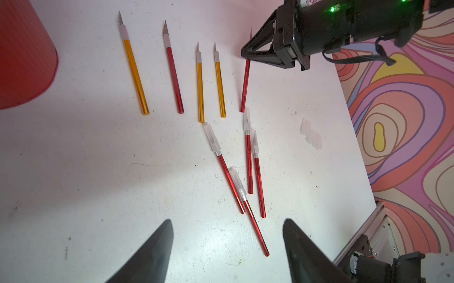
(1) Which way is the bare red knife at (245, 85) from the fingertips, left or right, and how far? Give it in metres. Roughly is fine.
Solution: right: 0.03 metres
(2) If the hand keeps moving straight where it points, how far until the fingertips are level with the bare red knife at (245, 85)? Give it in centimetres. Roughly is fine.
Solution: 25 centimetres
